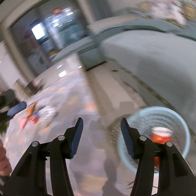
Between the cup at (160, 135) and the rug at (72, 99), how far is it? 400mm
If I'm looking through this camera, how far away is pixel (139, 142)? 69mm
Which one is more in the foreground, the wastebasket at (178, 120) or the cup at (160, 135)? the wastebasket
